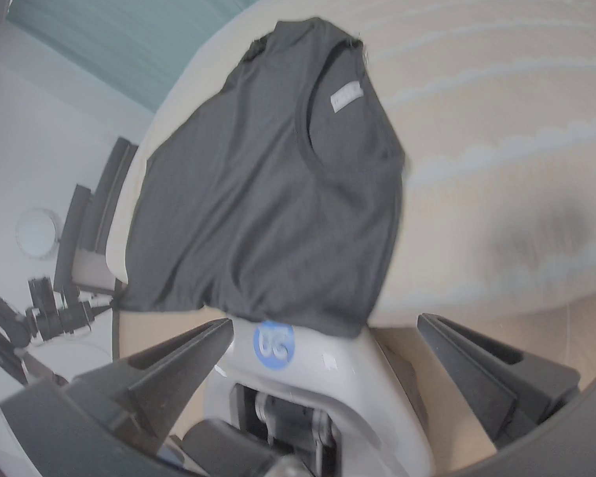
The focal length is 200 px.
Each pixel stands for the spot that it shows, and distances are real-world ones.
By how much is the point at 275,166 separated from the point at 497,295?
0.20 metres

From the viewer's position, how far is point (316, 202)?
14.3 centimetres

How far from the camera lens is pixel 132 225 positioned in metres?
0.44

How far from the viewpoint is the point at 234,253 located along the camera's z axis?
0.18 meters

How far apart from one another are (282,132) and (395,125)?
11.2 centimetres

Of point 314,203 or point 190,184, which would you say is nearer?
point 314,203

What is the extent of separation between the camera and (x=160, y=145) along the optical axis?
1.525 feet

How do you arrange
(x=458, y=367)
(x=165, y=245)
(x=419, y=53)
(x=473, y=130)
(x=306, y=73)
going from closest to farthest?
(x=458, y=367) → (x=473, y=130) → (x=419, y=53) → (x=306, y=73) → (x=165, y=245)

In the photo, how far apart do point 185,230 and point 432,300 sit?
271mm

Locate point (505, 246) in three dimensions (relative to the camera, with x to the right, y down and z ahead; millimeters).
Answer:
(115, 7, 79)

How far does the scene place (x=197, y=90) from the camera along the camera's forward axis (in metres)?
0.47

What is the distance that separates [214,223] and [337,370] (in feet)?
0.86

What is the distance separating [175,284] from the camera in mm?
262

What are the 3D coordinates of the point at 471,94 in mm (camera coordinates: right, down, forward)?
(128, -107, 96)

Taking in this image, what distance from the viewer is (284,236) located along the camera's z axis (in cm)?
15.5

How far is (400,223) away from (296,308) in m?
0.10

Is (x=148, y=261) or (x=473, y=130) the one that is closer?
(x=473, y=130)

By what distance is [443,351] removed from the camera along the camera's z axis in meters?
0.07

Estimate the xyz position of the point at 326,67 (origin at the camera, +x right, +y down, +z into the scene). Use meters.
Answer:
(0.028, -0.194, 0.183)

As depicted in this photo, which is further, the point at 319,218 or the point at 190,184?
the point at 190,184

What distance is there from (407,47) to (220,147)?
0.862 feet

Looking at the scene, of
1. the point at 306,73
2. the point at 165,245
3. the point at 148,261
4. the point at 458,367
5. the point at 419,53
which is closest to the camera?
the point at 458,367

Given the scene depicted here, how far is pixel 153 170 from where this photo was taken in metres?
0.45
